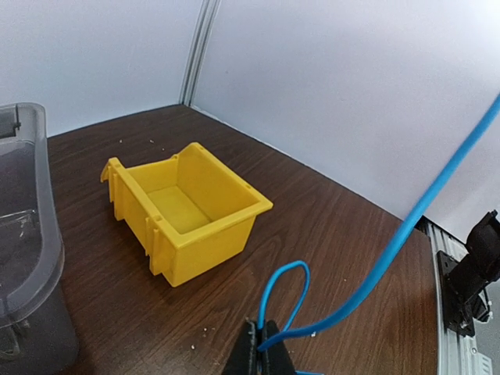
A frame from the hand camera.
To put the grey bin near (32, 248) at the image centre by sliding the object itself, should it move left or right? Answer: Right.
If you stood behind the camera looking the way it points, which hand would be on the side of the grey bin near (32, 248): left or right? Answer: Left.
